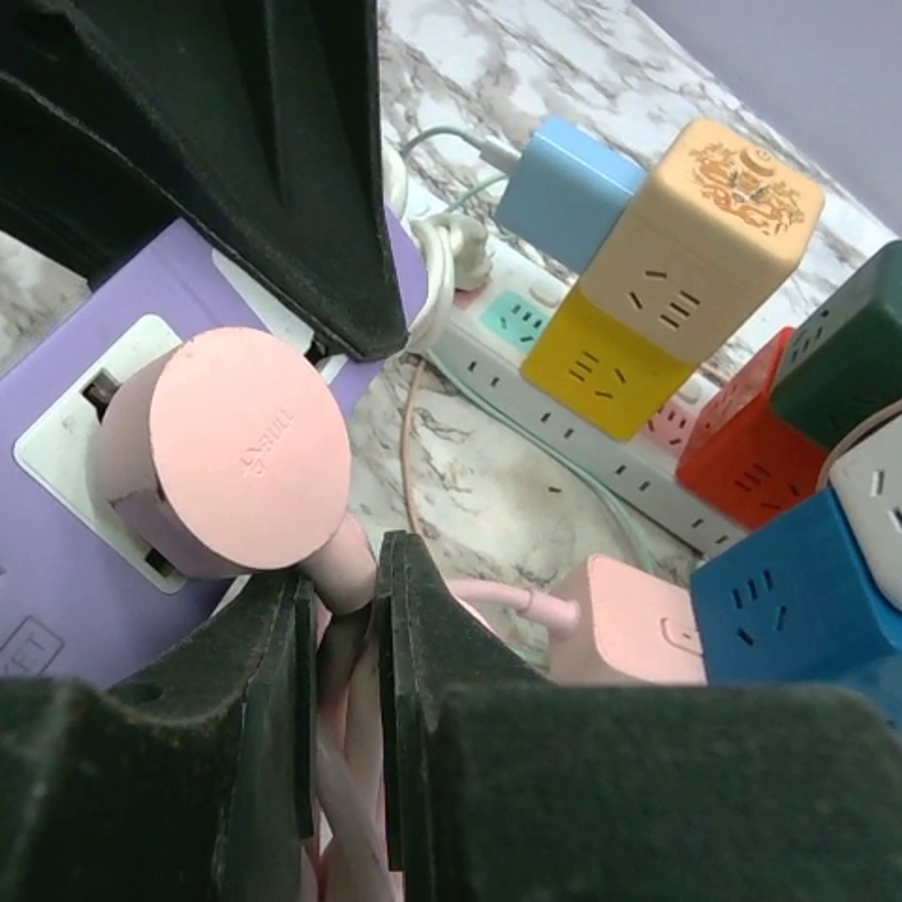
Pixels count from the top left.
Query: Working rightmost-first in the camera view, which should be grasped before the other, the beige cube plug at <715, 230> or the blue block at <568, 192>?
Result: The beige cube plug.
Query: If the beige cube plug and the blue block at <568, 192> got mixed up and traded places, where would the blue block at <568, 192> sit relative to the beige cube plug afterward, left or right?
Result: Right.
